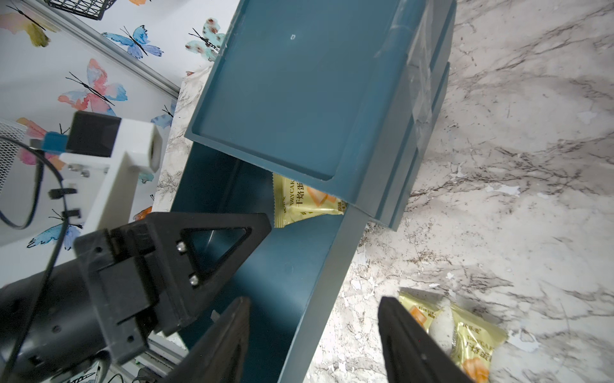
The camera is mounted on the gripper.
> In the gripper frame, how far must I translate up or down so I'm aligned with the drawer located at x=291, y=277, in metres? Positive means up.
-0.072
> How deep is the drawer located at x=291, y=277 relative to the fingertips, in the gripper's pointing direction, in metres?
0.086
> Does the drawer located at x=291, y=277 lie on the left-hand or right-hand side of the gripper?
left
